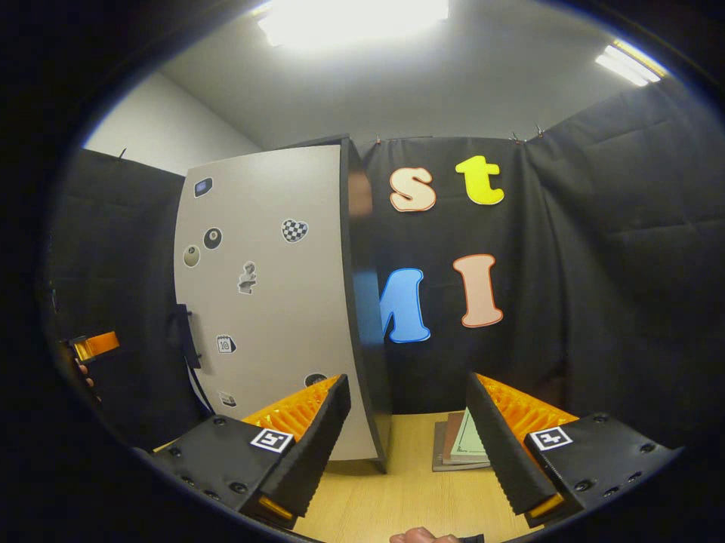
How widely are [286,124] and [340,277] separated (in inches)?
88.26

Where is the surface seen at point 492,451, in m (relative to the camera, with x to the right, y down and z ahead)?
(0.056, 0.099, 0.072)

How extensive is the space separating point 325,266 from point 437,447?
0.636 m

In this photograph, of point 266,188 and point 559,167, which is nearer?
point 266,188

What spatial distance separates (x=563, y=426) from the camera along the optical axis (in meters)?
0.052

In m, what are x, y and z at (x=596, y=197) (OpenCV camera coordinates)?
(0.772, -0.307, 0.492)

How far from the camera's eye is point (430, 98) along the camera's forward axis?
1.328 metres

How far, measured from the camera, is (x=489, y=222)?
2.822 ft

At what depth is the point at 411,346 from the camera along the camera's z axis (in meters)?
0.805

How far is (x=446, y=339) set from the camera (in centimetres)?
80.2

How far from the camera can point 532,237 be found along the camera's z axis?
2.552 feet

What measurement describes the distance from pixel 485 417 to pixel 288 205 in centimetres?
44.0

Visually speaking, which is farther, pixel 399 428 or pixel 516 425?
pixel 399 428

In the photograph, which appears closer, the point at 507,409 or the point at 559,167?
the point at 507,409

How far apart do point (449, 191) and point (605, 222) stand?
63.9 cm

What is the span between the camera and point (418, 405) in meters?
0.768

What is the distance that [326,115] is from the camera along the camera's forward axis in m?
1.695
